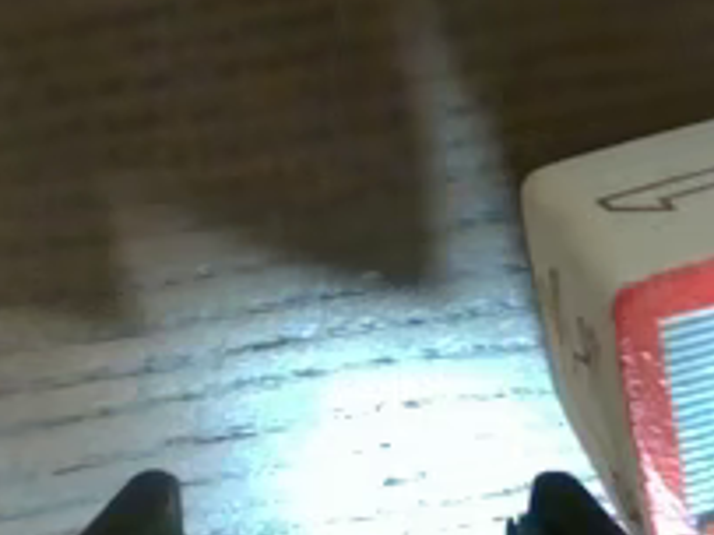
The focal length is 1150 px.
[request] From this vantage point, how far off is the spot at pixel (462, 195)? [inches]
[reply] approx. 4.5in
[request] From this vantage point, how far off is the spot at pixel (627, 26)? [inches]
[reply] approx. 4.3in
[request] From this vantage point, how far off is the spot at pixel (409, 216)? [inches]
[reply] approx. 4.5in
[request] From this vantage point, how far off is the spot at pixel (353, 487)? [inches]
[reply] approx. 4.9in
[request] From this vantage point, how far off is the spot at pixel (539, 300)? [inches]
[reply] approx. 4.7in
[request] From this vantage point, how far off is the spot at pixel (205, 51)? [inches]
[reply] approx. 4.2in
